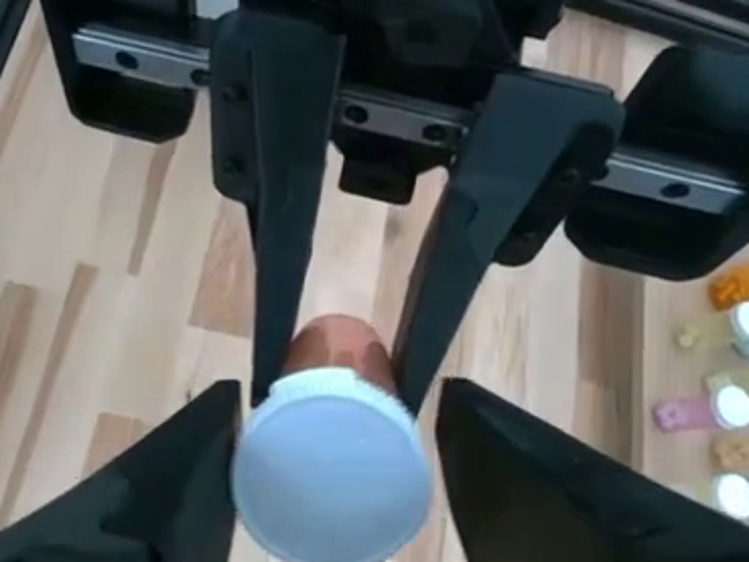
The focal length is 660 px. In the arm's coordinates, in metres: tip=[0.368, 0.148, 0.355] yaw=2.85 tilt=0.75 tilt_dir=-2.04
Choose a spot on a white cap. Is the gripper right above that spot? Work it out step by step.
White cap: pixel (329, 475)
Where the gripper would land: (345, 409)
Gap right in the picture ~ -0.007 m
Gap up in the picture ~ -0.012 m
Picture right, in the arm's axes = (cos(yaw), sin(yaw)) = (cos(2.85), sin(2.85)) = (-0.958, 0.287)
Picture up, in the arm's axes = (-sin(yaw), cos(yaw)) = (-0.287, -0.958)
Move = gap right * picture right + gap up * picture up = -0.007 * (-0.958, 0.287) + (-0.012) * (-0.287, -0.958) = (0.010, 0.009) m
Target = tip + move = (0.368, 0.148) + (0.010, 0.009) = (0.378, 0.157) m
Length of the move = sqrt(0.010**2 + 0.009**2) = 0.013 m
Lined up (within 0.02 m)? 0.013 < 0.02, so yes
